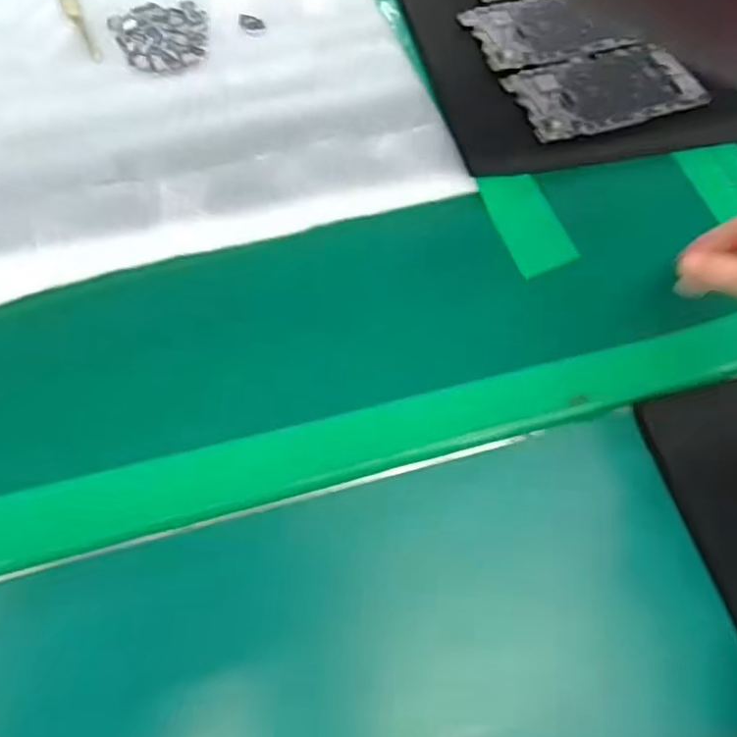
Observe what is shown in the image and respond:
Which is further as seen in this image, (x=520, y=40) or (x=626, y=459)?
(x=520, y=40)

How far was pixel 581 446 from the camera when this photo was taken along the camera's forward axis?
0.46 m

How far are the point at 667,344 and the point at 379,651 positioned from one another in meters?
0.30

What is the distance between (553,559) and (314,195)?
307mm

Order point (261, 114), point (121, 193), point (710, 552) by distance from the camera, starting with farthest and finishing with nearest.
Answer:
1. point (261, 114)
2. point (121, 193)
3. point (710, 552)

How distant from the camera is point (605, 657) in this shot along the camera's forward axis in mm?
442

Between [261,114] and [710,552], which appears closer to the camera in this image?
[710,552]

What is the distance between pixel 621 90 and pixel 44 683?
1.967 feet

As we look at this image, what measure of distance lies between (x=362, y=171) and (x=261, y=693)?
1.279 ft

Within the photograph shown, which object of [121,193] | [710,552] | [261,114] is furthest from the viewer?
[261,114]

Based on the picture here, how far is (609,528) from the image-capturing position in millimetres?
448

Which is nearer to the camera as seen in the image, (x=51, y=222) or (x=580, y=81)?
(x=51, y=222)

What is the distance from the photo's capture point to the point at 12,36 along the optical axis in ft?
1.64

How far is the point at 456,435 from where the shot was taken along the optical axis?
433mm

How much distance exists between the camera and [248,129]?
488 mm

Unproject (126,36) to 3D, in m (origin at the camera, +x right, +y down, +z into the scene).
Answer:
(-0.191, -0.261, 0.511)

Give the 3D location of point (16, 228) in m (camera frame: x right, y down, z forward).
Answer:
(-0.230, -0.092, 0.427)

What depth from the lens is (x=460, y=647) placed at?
486mm

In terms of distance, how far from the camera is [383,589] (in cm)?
50.1

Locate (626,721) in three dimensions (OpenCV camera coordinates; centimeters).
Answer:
(16.3, 22.3, 43.1)

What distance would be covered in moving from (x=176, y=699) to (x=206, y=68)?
1.541 feet

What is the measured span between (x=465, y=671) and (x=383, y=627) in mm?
65

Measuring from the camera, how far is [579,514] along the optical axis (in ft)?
1.51
